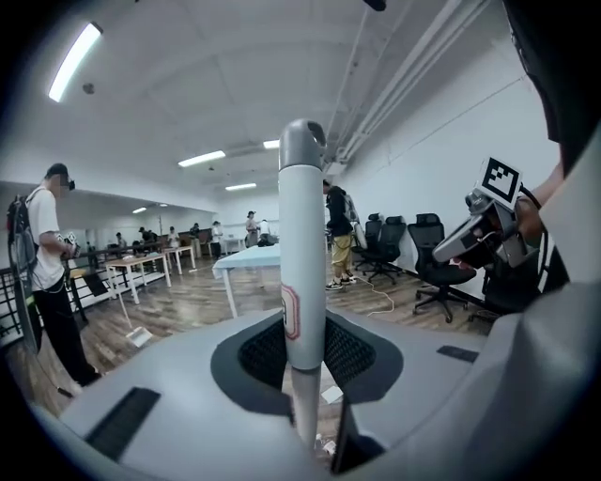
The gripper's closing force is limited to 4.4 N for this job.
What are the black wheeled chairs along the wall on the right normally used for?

They are used for sitting, usually at a desk.

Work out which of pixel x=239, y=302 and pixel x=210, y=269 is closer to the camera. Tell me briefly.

It looks like pixel x=239, y=302 is nearer.

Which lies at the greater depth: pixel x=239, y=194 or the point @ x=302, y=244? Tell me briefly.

Looks like pixel x=239, y=194.

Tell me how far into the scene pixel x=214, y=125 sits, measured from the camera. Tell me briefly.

2.44 meters, roughly.

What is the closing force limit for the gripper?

4.4 N.

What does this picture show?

A fisheye view of a large room with a wood-look floor, where people stand near tables and office chairs, with an upright white cylinder with a grey top close to the camera.

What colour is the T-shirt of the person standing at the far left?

White.

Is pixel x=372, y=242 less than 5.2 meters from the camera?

yes

